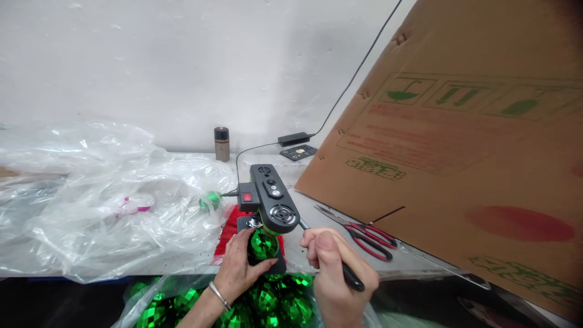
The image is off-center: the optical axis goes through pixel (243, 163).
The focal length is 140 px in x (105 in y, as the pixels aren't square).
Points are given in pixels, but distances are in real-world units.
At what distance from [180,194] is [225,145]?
311 millimetres

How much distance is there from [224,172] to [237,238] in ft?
0.784

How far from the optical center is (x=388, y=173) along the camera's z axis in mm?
325

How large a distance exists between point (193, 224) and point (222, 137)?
41.4 centimetres

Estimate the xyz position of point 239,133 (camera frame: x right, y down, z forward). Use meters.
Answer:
(-0.018, -0.198, 0.698)

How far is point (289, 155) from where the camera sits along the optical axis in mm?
509

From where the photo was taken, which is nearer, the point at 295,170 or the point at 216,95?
the point at 295,170

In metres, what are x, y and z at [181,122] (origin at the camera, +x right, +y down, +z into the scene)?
(-0.284, -0.252, 0.659)

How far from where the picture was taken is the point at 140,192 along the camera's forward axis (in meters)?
0.471

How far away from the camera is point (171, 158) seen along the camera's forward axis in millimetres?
606

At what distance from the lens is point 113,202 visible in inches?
14.25

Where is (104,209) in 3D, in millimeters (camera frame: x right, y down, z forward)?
(-330, 144, 340)

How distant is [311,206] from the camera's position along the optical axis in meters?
0.473

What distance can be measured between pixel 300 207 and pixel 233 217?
0.737 feet

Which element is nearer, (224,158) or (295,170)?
(295,170)

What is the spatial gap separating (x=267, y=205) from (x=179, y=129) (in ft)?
2.159

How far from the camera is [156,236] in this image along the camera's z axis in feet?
1.015

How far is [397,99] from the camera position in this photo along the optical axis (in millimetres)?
250

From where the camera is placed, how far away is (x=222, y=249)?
344mm

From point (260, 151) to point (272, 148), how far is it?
5.9 cm
